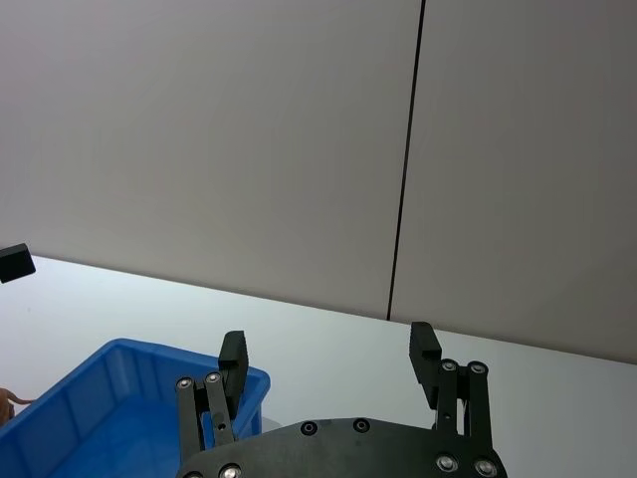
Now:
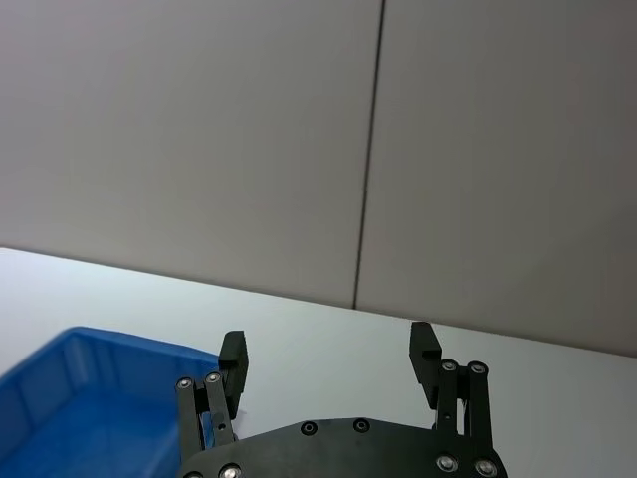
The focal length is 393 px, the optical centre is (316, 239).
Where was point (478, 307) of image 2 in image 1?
[518, 319]
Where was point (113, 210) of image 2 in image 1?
[149, 221]
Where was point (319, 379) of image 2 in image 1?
[357, 393]
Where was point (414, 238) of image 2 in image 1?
[451, 248]
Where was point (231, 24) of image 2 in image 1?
[266, 37]
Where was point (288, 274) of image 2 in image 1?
[321, 284]
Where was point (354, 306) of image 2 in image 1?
[388, 317]
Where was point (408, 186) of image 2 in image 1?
[445, 196]
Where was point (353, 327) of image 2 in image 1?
[389, 338]
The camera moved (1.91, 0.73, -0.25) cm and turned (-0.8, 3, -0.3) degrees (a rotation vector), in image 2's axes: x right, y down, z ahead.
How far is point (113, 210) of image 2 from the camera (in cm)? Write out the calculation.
In image 1: (149, 221)
Lens distortion: small
With the camera's turn undone = (149, 221) rotated by (0.8, -3, 0.3) degrees = (124, 214)
Disparity in x = 124 − 113 = 11 px
Pixels from centre = 124 − 316 = -192 px
Depth = (focal length × move right − pixels from centre × move ahead) ÷ disparity = (393 × 1.91 − (-192) × (-0.25)) ÷ 11 = (750.63 − 48) ÷ 11 = 702.63 ÷ 11 = 63.9 cm
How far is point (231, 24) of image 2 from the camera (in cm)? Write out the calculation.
In image 1: (266, 37)
Lens distortion: small
With the camera's turn undone = (266, 37) rotated by (0.8, -3, 0.3) degrees = (246, 28)
Disparity in x = 246 − 231 = 15 px
Pixels from centre = 246 − 316 = -70 px
Depth = (focal length × move right − pixels from centre × move ahead) ÷ disparity = (393 × 1.91 − (-70) × (-0.25)) ÷ 15 = (750.63 − 17.5) ÷ 15 = 733.13 ÷ 15 = 48.9 cm
